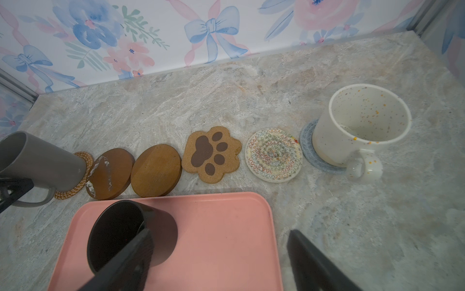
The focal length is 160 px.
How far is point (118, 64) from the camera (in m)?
0.501
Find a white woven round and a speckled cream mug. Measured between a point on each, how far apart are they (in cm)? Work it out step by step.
White woven round: at (274, 154), depth: about 30.7 cm
Speckled cream mug: at (360, 128), depth: about 27.6 cm
Offset across the image: about 14.2 cm
Depth offset = 30.7 - 27.6 = 3.1 cm
Total distance = sqrt(offset across the image^2 + depth offset^2) = sqrt(14.2^2 + 3.1^2) = 14.5 cm
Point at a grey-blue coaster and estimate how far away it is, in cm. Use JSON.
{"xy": [308, 141], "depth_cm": 30.6}
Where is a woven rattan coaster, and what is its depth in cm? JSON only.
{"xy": [89, 161], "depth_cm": 38.3}
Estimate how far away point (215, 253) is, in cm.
25.7
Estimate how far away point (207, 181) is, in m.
0.309
